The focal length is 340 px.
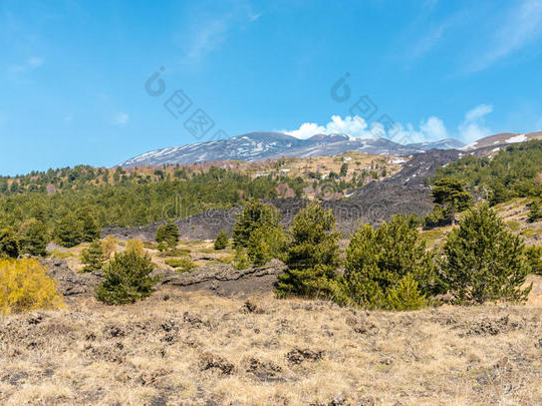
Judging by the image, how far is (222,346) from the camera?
12034mm

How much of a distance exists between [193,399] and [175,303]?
66.1ft

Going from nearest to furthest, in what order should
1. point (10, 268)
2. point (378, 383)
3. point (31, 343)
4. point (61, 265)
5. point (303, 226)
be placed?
1. point (378, 383)
2. point (31, 343)
3. point (10, 268)
4. point (303, 226)
5. point (61, 265)

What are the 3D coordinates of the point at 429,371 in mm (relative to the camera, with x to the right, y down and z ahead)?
(4382, 4675, 9204)

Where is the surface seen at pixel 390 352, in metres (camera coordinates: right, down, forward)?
(4.07, 5.07, 11.29)

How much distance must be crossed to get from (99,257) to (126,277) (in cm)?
2186

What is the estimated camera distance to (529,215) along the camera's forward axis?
59831 mm

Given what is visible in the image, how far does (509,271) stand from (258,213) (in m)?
48.6

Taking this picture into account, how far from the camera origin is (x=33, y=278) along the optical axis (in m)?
18.8

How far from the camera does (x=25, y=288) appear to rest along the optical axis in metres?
18.2

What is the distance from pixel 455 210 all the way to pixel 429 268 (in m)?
61.9

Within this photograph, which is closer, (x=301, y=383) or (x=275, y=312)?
(x=301, y=383)

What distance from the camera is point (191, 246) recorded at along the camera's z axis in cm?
7878

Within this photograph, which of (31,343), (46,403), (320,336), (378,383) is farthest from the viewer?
(320,336)

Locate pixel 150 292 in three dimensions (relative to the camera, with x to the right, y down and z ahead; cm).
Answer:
(-998, 741, 2808)

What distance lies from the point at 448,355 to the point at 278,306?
40.0 ft

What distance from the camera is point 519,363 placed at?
30.5 ft

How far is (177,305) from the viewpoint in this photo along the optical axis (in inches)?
1000

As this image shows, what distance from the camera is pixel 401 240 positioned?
2057cm

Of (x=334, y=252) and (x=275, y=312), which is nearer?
(x=275, y=312)

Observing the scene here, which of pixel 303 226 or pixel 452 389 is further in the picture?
pixel 303 226

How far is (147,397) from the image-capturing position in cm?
746

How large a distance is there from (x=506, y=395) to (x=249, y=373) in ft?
20.0
